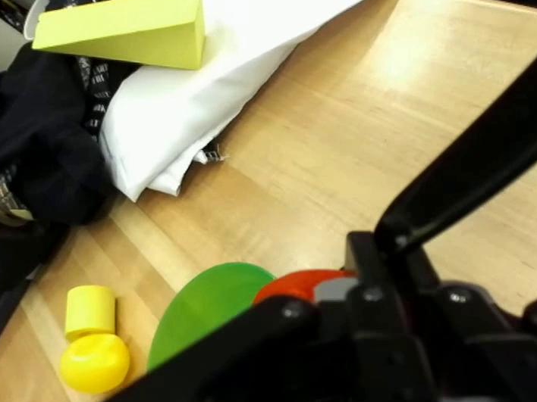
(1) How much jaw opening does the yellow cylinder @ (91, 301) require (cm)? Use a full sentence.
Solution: Width-wise, the yellow cylinder @ (91, 301) comes in at 3.7 cm.
